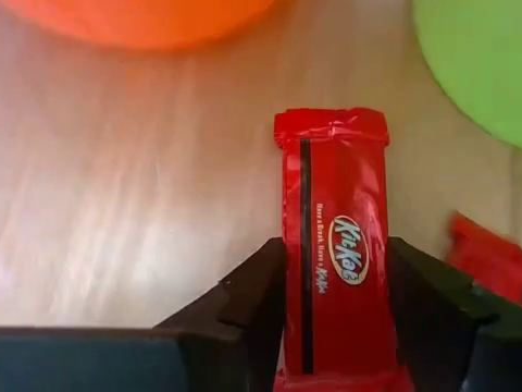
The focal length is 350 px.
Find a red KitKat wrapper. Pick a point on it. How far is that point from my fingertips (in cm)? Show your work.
Where the fingertips would meet: pixel (335, 261), depth: about 11.0 cm
Red KitKat wrapper: pixel (339, 338), depth: about 9.2 cm
Ahead = object depth - fingertip depth = 9.2 - 11.0 = -1.8 cm
Right of the fingertips: about 0.0 cm
Down from the fingertips: about 1.7 cm
Straight-line distance = sqrt(ahead^2 + right^2 + down^2) = sqrt((-1.8)^2 + 0.0^2 + 1.7^2) = 2.5 cm
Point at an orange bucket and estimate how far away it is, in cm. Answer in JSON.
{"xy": [127, 23], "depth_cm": 10.6}
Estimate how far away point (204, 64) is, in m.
0.122
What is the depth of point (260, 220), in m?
0.114
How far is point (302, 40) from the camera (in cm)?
12.8
